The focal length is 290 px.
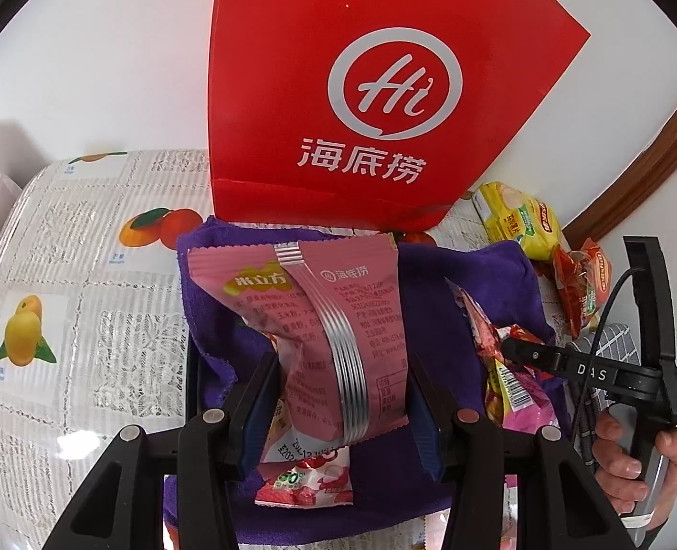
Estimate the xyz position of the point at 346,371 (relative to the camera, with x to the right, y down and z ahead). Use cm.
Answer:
(0.2, 2.8, 8.3)

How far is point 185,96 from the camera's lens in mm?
231

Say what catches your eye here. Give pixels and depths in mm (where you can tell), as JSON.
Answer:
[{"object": "pink snack packet", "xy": [331, 331], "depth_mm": 86}, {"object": "purple cloth", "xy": [432, 319], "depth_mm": 252}, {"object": "red paper bag", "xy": [383, 87], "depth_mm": 150}, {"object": "fruit-print cover", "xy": [82, 264]}]

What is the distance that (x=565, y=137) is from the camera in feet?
1.000

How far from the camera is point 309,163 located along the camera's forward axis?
0.203m

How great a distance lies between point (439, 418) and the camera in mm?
73

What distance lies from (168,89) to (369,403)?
32.1 cm

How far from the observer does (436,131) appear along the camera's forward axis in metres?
0.182

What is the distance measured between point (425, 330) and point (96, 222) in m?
0.327

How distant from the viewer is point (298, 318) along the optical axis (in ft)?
0.283

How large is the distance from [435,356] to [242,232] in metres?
0.186

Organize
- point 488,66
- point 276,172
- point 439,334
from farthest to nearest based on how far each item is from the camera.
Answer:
point 439,334 > point 276,172 > point 488,66

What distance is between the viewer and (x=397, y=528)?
153 millimetres

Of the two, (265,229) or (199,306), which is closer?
(199,306)

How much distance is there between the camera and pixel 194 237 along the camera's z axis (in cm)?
19.3

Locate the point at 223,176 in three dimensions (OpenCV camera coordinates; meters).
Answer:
(-0.089, -0.077, 0.207)

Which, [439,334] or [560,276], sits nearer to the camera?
[439,334]

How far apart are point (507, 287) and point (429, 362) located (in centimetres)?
13.5
